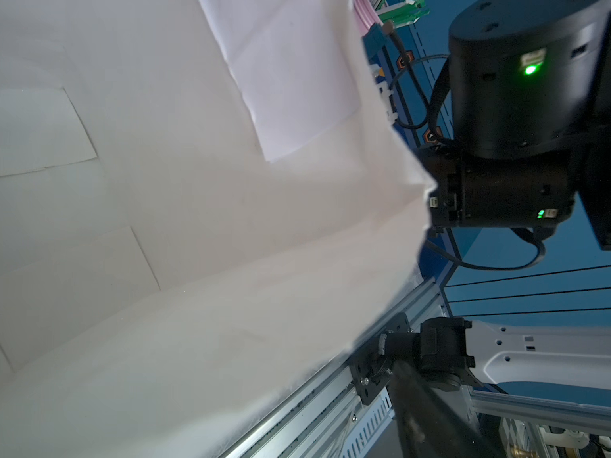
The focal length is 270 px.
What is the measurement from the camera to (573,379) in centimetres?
31.6

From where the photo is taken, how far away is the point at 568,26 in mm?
108

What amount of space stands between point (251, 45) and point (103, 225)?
23.7 centimetres

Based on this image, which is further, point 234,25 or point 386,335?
point 386,335

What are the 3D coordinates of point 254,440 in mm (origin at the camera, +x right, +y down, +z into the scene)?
(-57, 219, 295)

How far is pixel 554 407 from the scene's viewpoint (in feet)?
2.02

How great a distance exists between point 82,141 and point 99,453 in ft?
0.93

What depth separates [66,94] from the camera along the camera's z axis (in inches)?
9.50

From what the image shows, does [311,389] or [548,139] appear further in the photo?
[311,389]

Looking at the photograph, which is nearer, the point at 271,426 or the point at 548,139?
the point at 548,139

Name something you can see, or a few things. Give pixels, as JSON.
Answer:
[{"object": "bag wall", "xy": [161, 239]}]

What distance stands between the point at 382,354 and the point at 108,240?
1.409 ft

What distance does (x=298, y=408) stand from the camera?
0.35 m

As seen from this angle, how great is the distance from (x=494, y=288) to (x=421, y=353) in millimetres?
358

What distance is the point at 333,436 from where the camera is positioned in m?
0.37

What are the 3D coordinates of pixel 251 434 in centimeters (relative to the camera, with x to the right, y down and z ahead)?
(-6.0, 21.2, 29.3)

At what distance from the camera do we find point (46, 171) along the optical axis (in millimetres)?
218

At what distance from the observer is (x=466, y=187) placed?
174mm
